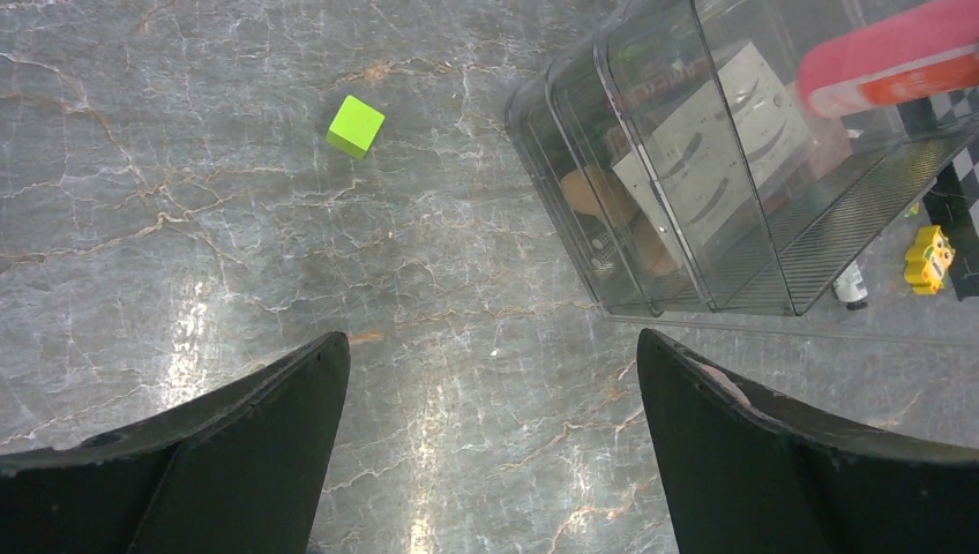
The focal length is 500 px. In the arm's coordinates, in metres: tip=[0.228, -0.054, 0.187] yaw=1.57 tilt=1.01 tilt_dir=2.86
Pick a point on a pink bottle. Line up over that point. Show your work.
Pink bottle: at (905, 58)
Where the gripper would land: (378, 327)
Offset right in the image ~ 0.162 m
Offset up in the image ~ 0.106 m
Image right, in the arm's axes = (cos(yaw), sin(yaw)) = (cos(1.57), sin(1.57)) = (0.001, 1.000)
Image up, in the arm's axes = (-sin(yaw), cos(yaw)) = (-1.000, 0.001)
Move = offset right * image right + offset up * image up = 0.162 * (0.001, 1.000) + 0.106 * (-1.000, 0.001) = (-0.106, 0.162) m
Goal = tip + move = (0.228, -0.054) + (-0.106, 0.162) = (0.122, 0.108) m
Length of the move = sqrt((-0.106)**2 + 0.162**2) = 0.194 m
Already lined up (within 0.02 m)? 0.194 >= 0.02, so no
